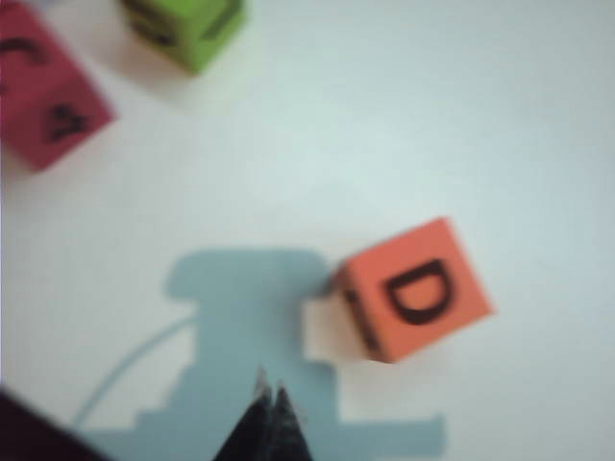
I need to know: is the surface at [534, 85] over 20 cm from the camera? yes
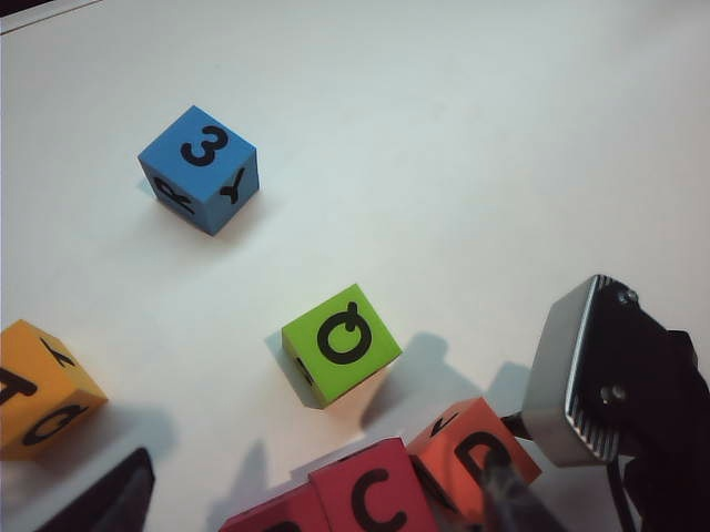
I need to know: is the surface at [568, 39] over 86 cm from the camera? no
